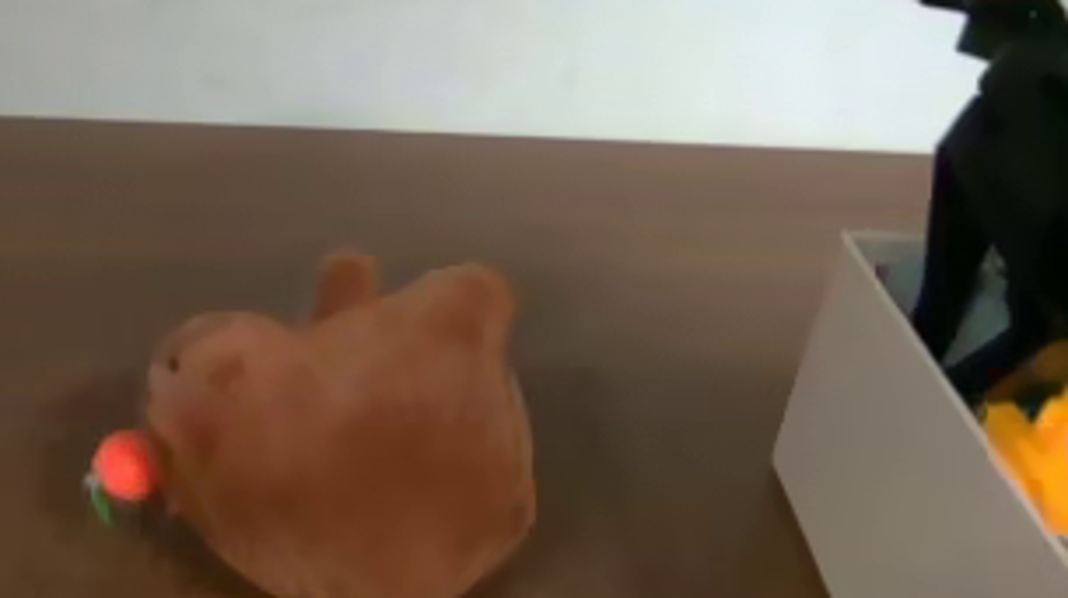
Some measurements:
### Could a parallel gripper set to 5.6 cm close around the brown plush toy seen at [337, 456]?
no

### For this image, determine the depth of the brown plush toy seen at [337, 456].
29.7 cm

